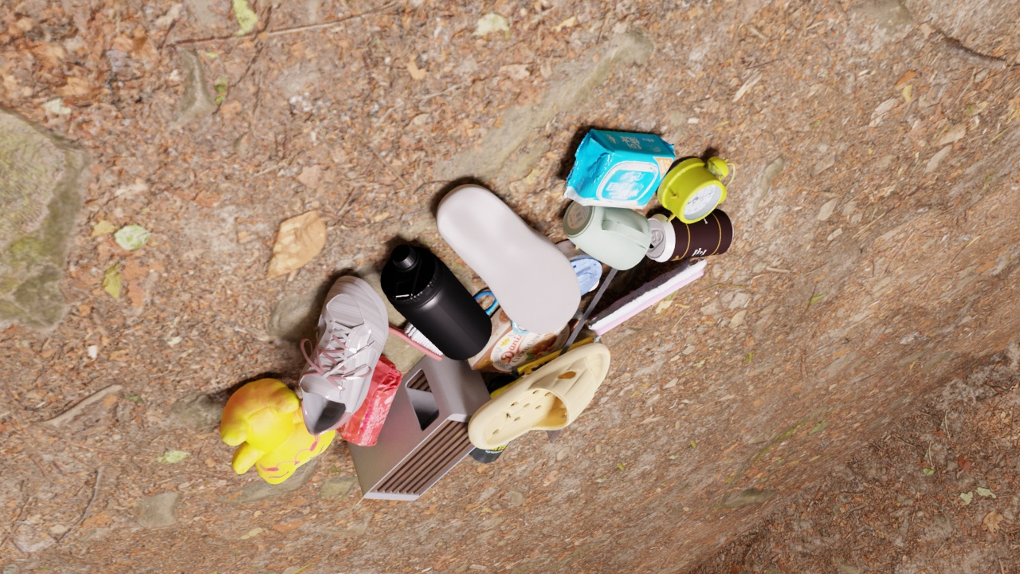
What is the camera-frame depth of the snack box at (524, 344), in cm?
115.9
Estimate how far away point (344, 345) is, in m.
0.901
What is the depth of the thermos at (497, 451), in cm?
127.1
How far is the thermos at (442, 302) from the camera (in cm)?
97.0
